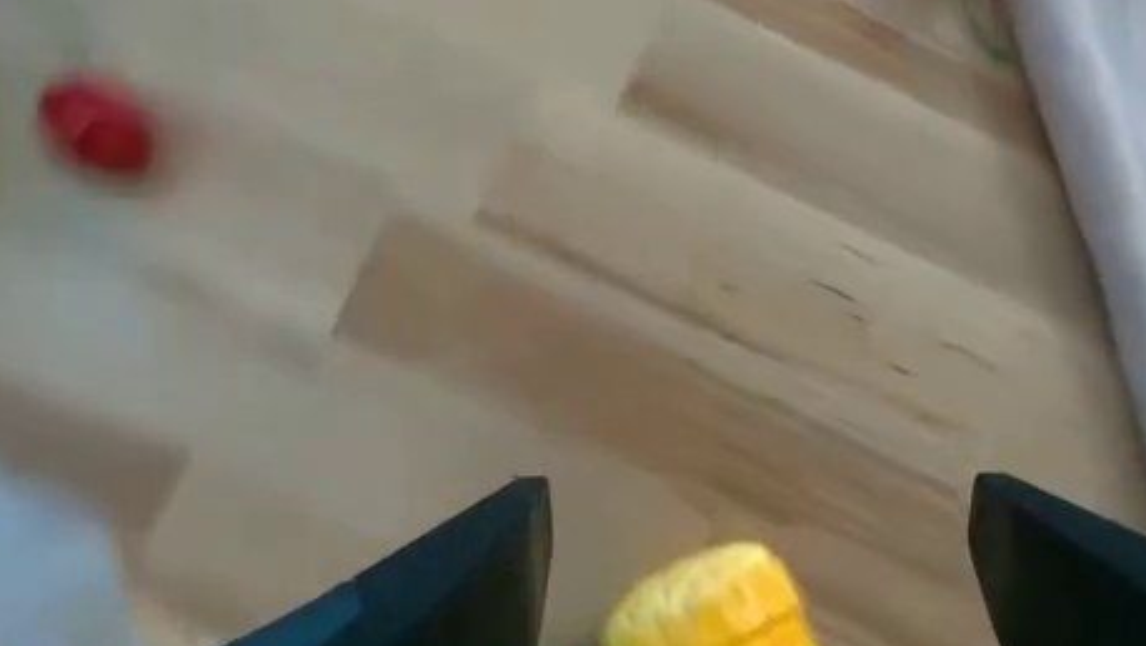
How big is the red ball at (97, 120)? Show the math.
Physical size ≈ 2.5 cm
Opposite edges: (97, 76), (97, 171)
Apparent size = 171 - 76 = 95 px
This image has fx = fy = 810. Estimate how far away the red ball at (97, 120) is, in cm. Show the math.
Distance from the camera = focal length · physical size / apparent size = 810 · 2.5 / 95 = 21.3 cm
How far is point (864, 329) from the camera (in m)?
0.239
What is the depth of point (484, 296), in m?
0.221
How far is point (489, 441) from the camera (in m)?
0.220
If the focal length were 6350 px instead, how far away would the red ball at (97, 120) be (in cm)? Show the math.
Distance from the camera = focal length · physical size / apparent size = 6350 · 2.5 / 95 = 167.1 cm
